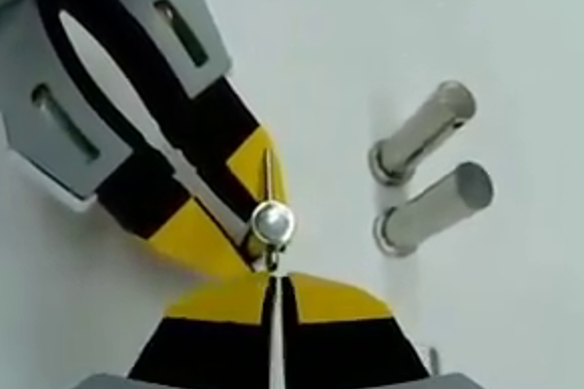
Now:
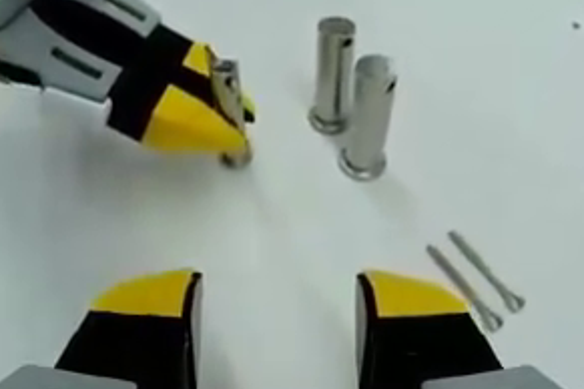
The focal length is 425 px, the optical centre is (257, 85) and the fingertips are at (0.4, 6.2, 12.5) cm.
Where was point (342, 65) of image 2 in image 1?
[439, 136]
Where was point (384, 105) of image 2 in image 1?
[454, 216]
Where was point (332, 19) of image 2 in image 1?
[455, 87]
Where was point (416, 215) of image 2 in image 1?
[417, 311]
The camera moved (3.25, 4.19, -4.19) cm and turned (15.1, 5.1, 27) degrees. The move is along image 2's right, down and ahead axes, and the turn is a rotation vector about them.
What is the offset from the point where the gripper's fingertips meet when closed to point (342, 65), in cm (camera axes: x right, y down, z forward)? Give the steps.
Match in image 1: (439, 136)
Lens distortion: noticeable, but triangulation still works here
With the camera's turn undone = (439, 136) rotated by (-15.1, -5.1, -27) degrees = (432, 165)
Disparity in y = 165 - 65 = 100 px
Pixels from centre = 165 - 85 = 80 px
Depth = (focal length * move down - pixels from centre * move ahead) / disparity = (425 * 4.19 - 80 * (-4.19)) / 100 = (1780.75 - (-335.2)) / 100 = 2115.95 / 100 = 21.2 cm
Right of the camera = (x - centre x) * depth / focal length = (342 - 257) * 21.2 / 425 = 4.2 cm
Down from the camera = (y - centre y) * depth / focal length = (65 - 85) * 21.2 / 425 = -1.0 cm
Offset = (right, down, depth) - fingertips = (4.2, -1.0, 21.2) - (0.4, 6.2, 12.5) = (3.8, -7.2, 8.7) cm
Between the fingers? no
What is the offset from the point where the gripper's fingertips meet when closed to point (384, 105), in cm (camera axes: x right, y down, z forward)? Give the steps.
Match in image 1: (454, 216)
Lens distortion: noticeable, but triangulation still works here
With the camera's turn undone = (454, 216) rotated by (-15.1, -5.1, -27) degrees = (492, 233)
Disparity in y = 233 - 105 = 128 px
Pixels from centre = 233 - 85 = 148 px
Depth = (focal length * move down - pixels from centre * move ahead) / disparity = (425 * 4.19 - 148 * (-4.19)) / 128 = (1780.75 - (-620.12)) / 128 = 2400.87 / 128 = 18.8 cm
Right of the camera: about 5.8 cm
Down from the camera: about 0.9 cm
Offset = (right, down, depth) - fingertips = (5.8, 0.9, 18.8) - (0.4, 6.2, 12.5) = (5.4, -5.3, 6.3) cm
Between the fingers? no
